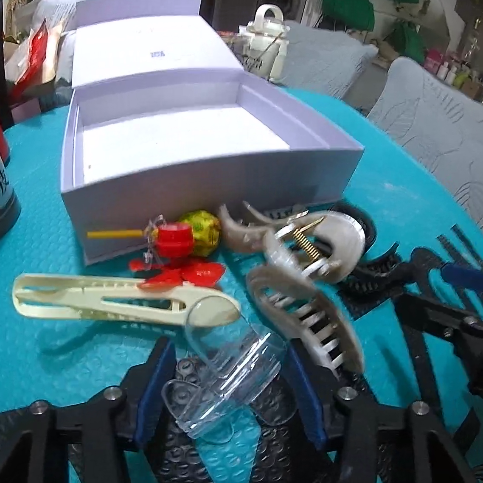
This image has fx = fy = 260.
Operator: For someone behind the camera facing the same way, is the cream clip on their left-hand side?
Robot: yes
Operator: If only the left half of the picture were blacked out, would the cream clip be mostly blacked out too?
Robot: yes
